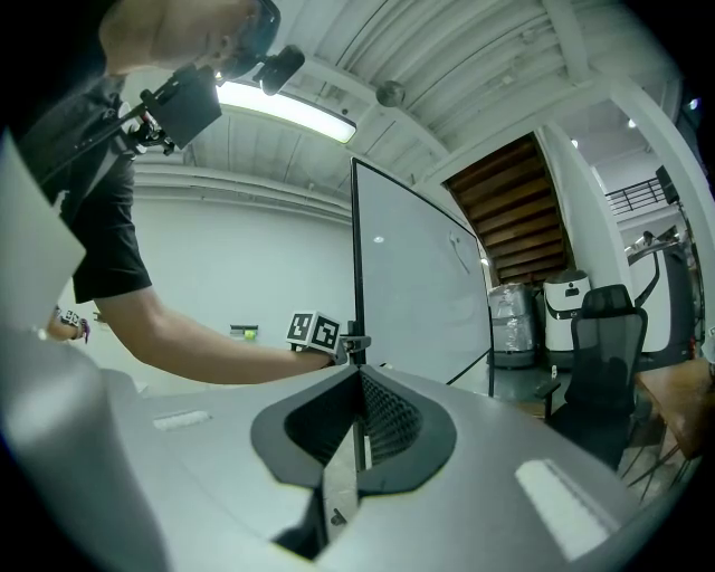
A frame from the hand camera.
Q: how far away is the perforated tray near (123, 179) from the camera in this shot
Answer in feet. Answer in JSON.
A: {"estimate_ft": null}
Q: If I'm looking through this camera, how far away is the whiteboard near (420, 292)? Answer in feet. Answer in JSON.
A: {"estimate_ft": 1.9}
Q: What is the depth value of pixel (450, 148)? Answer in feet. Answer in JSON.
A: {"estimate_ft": 4.4}
